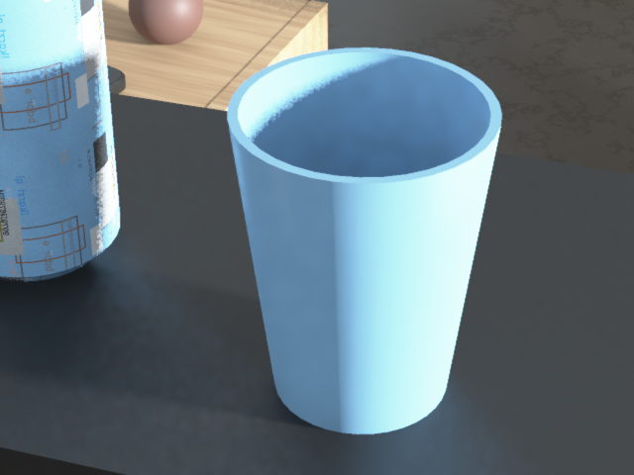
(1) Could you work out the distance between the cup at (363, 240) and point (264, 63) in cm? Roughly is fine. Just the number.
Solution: 43
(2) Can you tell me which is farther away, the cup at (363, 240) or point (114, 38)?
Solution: point (114, 38)
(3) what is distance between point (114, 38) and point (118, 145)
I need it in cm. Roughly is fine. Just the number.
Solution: 27
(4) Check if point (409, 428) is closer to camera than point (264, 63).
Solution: Yes.
